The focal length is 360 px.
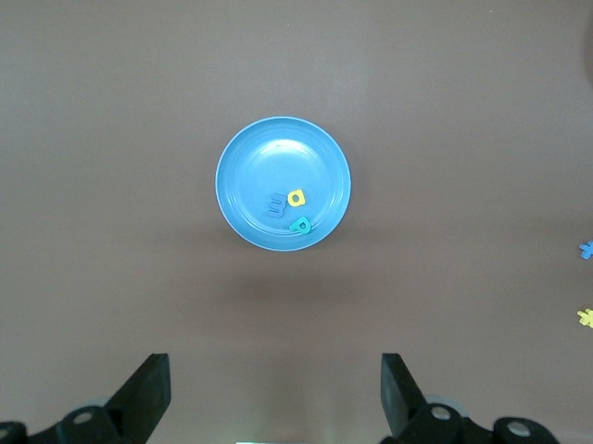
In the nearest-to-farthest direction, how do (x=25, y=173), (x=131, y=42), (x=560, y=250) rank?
1. (x=131, y=42)
2. (x=25, y=173)
3. (x=560, y=250)

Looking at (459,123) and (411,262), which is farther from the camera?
(411,262)

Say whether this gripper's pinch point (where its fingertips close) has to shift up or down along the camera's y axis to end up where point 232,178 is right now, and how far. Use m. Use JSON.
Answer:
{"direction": "up", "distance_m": 0.132}

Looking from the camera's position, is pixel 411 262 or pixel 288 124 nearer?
pixel 288 124

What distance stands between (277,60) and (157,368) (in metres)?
0.476

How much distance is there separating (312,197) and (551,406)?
574 millimetres

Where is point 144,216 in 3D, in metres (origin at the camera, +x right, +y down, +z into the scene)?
(-0.242, -0.014, 0.557)

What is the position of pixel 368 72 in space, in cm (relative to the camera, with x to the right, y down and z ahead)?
(9.9, -22.2, 51.6)

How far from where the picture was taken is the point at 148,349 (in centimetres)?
60.6

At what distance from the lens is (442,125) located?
53.2 centimetres

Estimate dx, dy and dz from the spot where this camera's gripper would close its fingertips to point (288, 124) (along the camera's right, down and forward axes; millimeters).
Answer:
(-5, -209, 352)

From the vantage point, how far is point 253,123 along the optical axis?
0.502 metres

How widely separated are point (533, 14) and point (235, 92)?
0.434 metres

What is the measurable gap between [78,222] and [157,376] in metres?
0.515

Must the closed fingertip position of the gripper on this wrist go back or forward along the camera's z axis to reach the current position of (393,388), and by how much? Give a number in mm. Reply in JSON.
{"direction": "back", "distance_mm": 34}

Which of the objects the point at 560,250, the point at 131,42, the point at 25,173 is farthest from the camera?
the point at 560,250

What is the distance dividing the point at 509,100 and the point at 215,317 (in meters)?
0.566

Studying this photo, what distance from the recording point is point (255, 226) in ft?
1.807

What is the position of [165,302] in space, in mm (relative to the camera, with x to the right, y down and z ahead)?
(-220, 126, 588)

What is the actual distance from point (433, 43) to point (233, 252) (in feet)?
1.405

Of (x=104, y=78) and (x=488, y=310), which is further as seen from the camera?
(x=488, y=310)

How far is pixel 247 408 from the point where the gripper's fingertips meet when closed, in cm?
54.2

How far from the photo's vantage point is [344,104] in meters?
0.525

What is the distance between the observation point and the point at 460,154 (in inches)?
21.33

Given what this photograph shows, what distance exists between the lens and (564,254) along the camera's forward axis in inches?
22.75

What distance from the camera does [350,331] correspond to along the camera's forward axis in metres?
0.602

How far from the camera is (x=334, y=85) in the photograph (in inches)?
20.43
